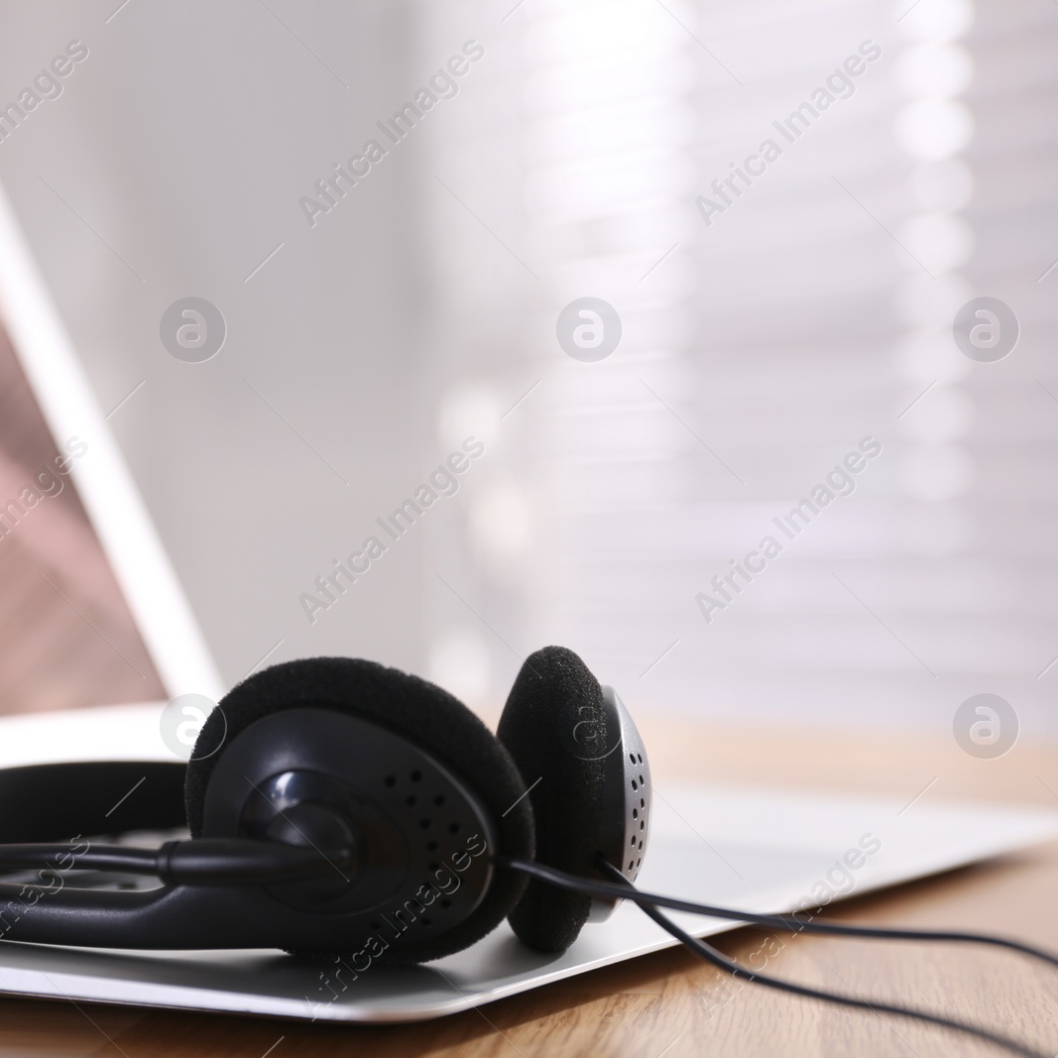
[request] In this image, which is closer: the black headphone located at (273, 819) or the spot at (103, 781)?
A. the black headphone located at (273, 819)
B. the spot at (103, 781)
[reply] A
[request] Distance of the spot at (220, 759) from camera < 0.2m?
A. No
B. Yes
[reply] A
[request] How much is the distance from the black headphone located at (273, 819) to the headphone ear cup located at (408, 722)?
A. 0.016m
B. 0.004m
C. 0.032m
D. 0.008m
[reply] C
[request] Give the 3D distance separating the black microphone located at (167, 864) and the spot at (220, 759).
A. 0.026m
B. 0.014m
C. 0.007m
[reply] A
[request] how far away is the spot at (103, 781) from the spot at (396, 717)
A. 0.018m
B. 0.071m
C. 0.143m
D. 0.035m
[reply] C
[request] Report the depth value at the spot at (348, 734).
A. 0.659m
B. 0.138m
C. 0.301m
[reply] C
[request] How far is the headphone ear cup located at (408, 722) from where the picture was taken?
A. 0.579m
B. 0.156m
C. 0.300m
D. 1.116m
[reply] C
